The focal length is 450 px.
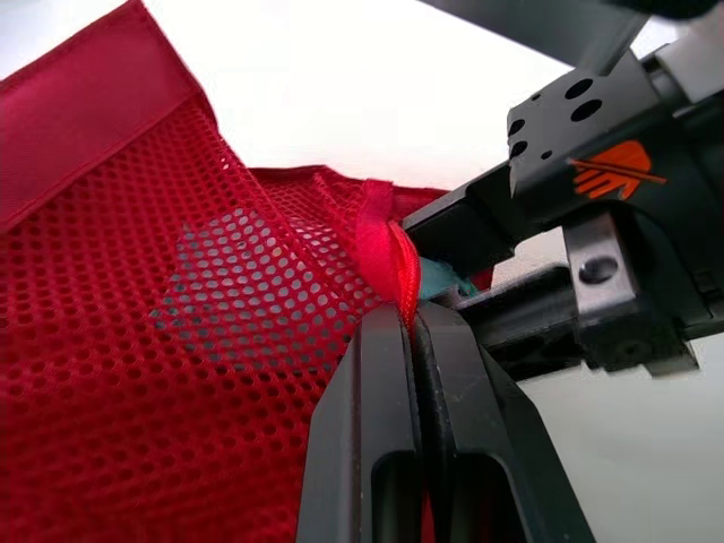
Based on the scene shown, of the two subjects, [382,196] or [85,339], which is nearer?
[85,339]

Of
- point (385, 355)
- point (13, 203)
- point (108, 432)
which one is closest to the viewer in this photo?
point (385, 355)

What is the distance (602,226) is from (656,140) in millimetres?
18

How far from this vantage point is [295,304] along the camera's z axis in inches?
5.01

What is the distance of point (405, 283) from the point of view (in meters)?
0.104

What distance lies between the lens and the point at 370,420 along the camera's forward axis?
61 mm

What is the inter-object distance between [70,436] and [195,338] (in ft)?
0.111

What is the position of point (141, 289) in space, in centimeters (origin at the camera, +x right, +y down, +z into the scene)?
(-6.4, 0.4, 12.6)

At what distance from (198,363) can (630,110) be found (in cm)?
10.9

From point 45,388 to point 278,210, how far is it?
0.262 feet

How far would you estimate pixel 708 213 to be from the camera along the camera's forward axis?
0.082 m

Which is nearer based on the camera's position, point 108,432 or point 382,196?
point 108,432

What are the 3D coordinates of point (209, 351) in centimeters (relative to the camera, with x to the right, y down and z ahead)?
(-4.0, 2.0, 11.4)

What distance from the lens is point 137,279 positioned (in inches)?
5.07

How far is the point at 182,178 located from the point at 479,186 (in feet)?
0.341

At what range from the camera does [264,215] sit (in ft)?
0.479

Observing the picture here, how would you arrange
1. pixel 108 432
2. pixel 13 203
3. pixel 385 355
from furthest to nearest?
pixel 13 203
pixel 108 432
pixel 385 355

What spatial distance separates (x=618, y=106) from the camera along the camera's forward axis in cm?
8.3

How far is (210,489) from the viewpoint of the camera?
3.79 inches

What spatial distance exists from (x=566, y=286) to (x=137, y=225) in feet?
0.415

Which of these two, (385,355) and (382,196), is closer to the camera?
(385,355)

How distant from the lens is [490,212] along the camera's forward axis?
0.412 ft

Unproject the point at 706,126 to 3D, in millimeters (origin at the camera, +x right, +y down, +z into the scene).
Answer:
(57, -25, 74)
